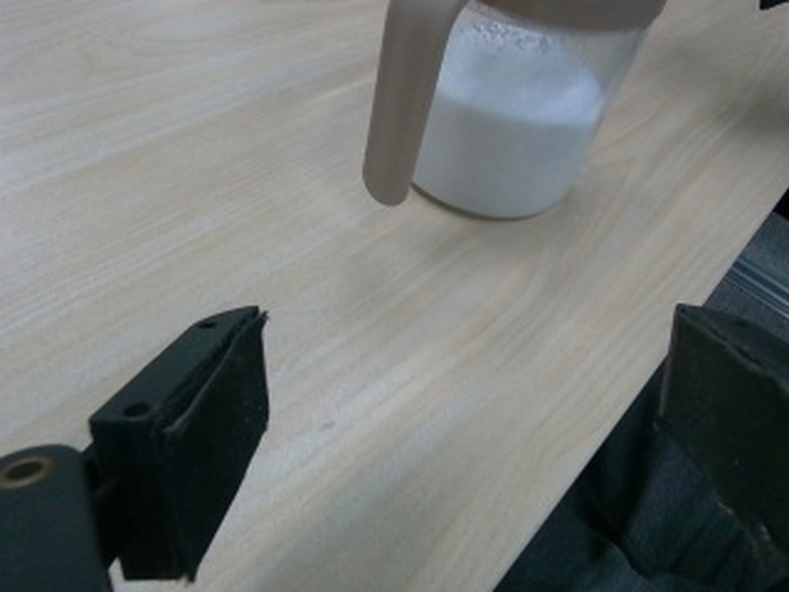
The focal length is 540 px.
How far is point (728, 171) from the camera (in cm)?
26.2
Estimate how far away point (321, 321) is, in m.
0.169
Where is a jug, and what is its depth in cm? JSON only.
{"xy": [501, 70], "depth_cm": 16.3}
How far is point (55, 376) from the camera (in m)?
0.143
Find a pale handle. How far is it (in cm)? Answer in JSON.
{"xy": [393, 129], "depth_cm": 15.2}
